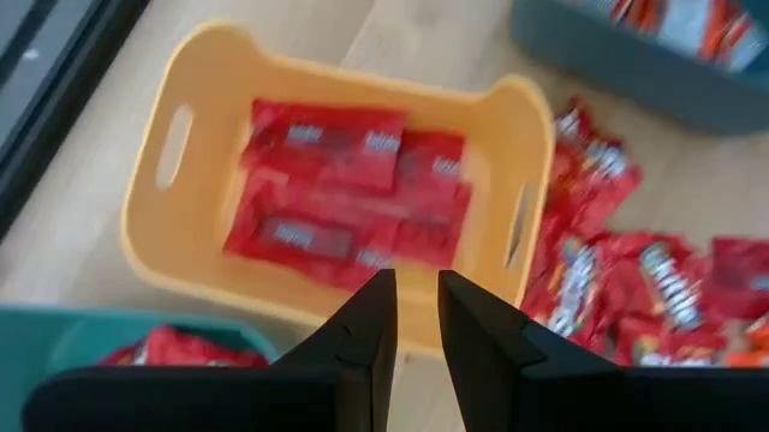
To push the orange bin at pixel (222,72) aside, should the gripper travel along the right or left part of the frame?
A. right
B. left
B.
Relative to the dark teal bin at pixel (714,100), is the camera's pointing error a leftward one?
A. no
B. yes
B.
